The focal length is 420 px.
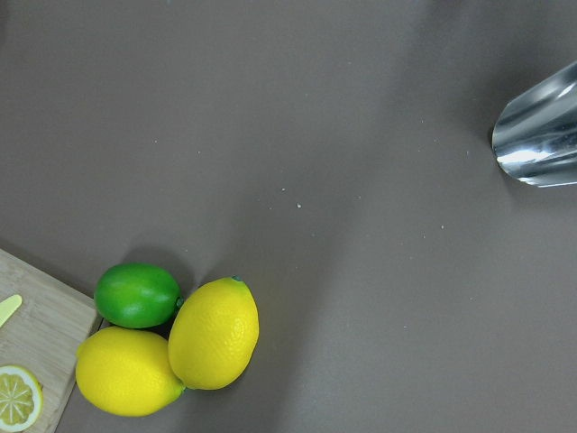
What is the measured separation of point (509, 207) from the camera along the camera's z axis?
332 millimetres

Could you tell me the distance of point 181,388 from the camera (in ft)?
1.113

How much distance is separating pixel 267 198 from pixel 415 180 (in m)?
0.124

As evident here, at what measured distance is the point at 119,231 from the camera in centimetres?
37.8

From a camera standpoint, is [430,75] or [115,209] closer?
[430,75]

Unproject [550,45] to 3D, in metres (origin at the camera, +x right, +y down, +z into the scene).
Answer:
(0.206, -0.134, 0.328)

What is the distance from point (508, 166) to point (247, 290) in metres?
0.228

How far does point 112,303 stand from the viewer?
32.7 cm

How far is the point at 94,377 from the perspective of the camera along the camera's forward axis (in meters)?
0.317

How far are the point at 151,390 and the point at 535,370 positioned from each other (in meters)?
0.301

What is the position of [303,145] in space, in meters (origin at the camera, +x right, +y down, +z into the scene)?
(0.012, -0.059, 0.355)

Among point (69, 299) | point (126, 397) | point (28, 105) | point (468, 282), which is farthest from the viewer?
point (28, 105)

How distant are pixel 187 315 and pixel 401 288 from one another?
0.567 ft

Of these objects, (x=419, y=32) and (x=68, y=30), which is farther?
(x=68, y=30)

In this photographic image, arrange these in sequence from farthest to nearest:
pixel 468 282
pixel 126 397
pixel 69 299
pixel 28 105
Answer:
1. pixel 28 105
2. pixel 69 299
3. pixel 468 282
4. pixel 126 397

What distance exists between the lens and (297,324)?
35.5 centimetres

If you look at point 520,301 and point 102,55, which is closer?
point 520,301

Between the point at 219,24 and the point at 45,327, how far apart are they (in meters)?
0.308

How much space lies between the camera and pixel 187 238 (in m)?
0.369

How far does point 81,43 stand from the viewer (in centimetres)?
38.5

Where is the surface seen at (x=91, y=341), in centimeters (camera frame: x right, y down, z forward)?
(-15.7, 10.0, 33.0)

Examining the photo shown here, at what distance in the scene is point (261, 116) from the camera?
1.183 ft

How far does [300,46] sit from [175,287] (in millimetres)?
229
